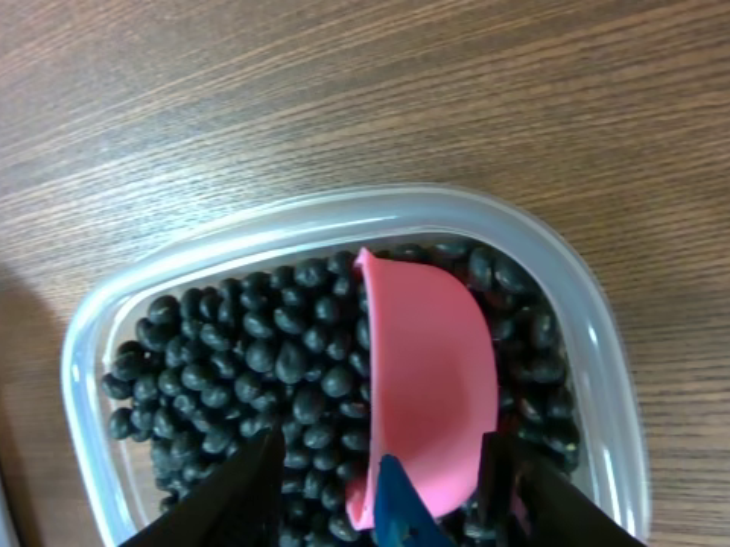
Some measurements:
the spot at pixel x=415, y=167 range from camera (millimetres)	181
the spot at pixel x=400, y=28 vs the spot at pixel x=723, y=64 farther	spot at pixel x=400, y=28
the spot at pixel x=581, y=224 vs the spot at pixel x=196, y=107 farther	spot at pixel x=196, y=107
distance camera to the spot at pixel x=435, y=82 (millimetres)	174
